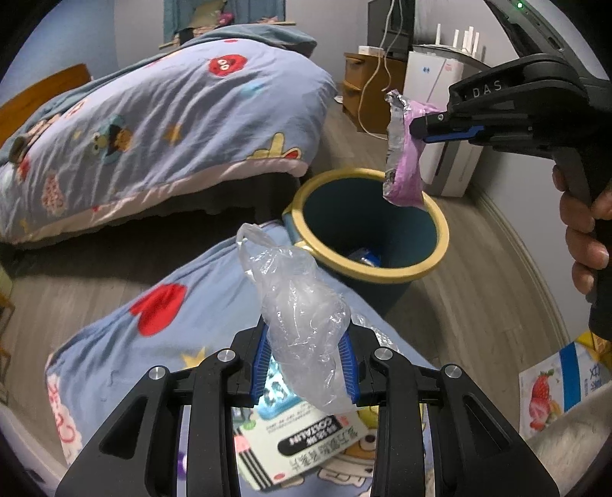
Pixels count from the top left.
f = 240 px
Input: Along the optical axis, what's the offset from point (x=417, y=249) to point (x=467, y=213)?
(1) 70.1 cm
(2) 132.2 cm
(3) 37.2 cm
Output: 3
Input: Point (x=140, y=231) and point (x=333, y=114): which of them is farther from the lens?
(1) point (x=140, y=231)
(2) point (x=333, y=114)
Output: 2
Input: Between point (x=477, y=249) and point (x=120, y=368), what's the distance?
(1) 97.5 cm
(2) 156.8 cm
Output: 1
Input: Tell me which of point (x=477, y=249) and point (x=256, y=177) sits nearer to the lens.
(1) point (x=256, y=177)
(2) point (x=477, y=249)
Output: 1
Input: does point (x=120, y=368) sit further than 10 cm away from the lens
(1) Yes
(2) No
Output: 1
